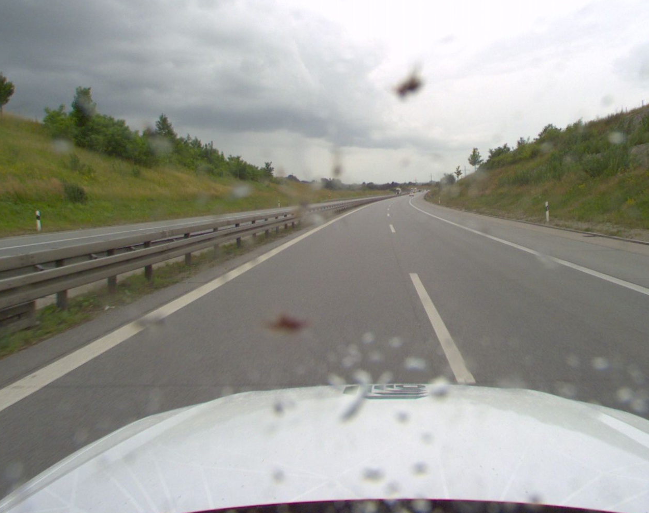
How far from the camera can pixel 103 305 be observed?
7.68m

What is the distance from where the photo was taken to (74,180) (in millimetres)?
43708

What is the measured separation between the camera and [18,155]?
42924 mm

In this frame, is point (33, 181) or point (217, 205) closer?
point (33, 181)

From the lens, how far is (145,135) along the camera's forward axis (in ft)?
252

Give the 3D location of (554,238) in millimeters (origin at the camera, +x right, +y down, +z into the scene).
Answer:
(8180, -620, 17025)

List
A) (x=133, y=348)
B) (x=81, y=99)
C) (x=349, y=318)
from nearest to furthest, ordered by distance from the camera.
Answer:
(x=133, y=348) < (x=349, y=318) < (x=81, y=99)

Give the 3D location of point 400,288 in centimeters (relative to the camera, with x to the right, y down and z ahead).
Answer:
(129, 50, 834)

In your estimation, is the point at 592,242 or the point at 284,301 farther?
the point at 592,242

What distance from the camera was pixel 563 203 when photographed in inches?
1124

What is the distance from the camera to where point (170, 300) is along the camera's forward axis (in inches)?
308

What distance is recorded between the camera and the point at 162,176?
6243 cm

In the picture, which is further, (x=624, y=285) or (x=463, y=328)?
(x=624, y=285)

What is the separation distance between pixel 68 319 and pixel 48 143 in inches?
2159

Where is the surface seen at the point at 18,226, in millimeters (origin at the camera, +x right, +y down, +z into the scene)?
(-16081, -1740, 28767)

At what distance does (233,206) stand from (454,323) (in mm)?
62623

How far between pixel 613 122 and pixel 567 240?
164 feet

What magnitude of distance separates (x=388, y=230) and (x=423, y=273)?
12614 mm

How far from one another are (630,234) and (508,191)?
105ft

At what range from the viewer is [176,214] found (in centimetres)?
4807

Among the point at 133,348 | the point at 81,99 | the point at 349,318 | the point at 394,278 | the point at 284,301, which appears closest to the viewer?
the point at 133,348

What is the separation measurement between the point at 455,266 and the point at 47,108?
66234 millimetres

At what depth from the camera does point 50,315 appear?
7.05 meters
